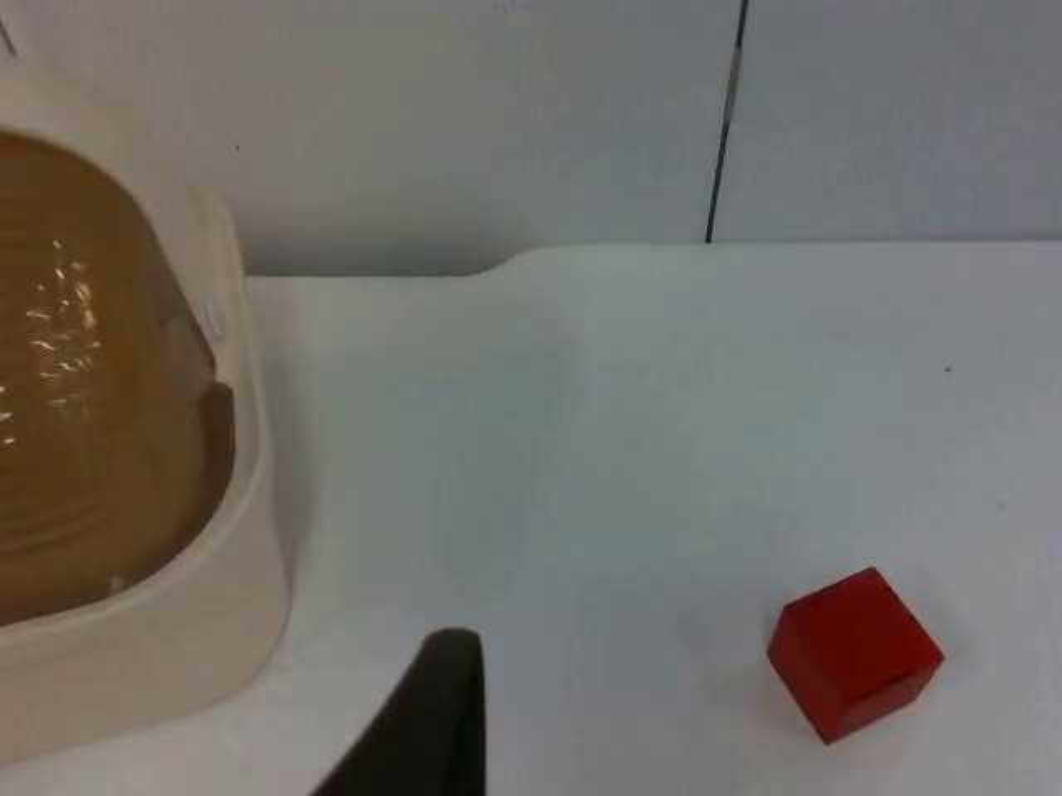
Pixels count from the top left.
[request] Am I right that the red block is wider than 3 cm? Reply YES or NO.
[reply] YES.
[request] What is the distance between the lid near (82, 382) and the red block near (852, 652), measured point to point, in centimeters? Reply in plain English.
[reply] The red block lies at a distance from the lid of about 32.6 cm.
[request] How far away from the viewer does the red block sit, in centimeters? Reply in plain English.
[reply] In this image, the depth of the red block is roughly 43.8 cm.
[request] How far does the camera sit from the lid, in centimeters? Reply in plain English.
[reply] The depth of the lid is 35.6 cm.
